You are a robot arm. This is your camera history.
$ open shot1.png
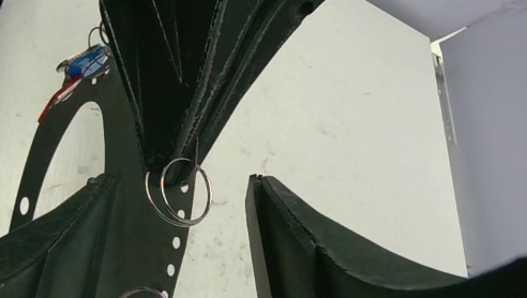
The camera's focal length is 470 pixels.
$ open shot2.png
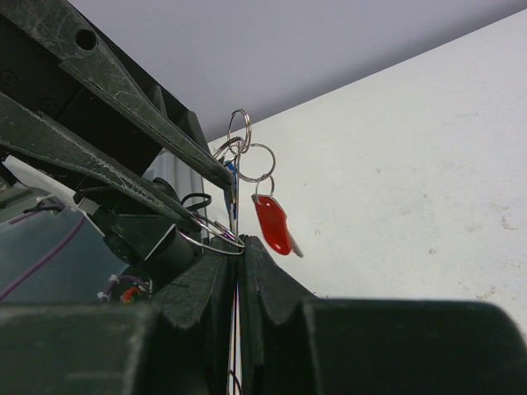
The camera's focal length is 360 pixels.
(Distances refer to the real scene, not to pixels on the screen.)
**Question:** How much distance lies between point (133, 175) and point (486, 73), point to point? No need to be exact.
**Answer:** approx. 23 inches

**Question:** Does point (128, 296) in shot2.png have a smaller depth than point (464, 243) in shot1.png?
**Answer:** yes

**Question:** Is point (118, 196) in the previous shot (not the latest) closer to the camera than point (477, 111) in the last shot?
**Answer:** yes

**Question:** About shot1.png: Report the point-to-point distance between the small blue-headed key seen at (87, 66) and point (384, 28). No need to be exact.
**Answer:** approx. 28 inches

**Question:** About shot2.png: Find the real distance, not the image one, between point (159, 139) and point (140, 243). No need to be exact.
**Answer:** approx. 10 inches

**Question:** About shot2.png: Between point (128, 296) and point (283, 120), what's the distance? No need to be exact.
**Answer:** approx. 15 inches

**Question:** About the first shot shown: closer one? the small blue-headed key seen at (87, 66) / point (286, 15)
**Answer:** point (286, 15)

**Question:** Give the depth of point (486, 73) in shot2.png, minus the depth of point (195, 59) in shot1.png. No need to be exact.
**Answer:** 15 inches

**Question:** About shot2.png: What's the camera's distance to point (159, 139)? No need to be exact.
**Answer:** approx. 5 inches

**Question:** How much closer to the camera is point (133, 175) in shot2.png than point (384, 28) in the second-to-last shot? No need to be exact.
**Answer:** 27 inches

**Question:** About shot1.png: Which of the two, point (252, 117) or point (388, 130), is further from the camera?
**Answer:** point (388, 130)

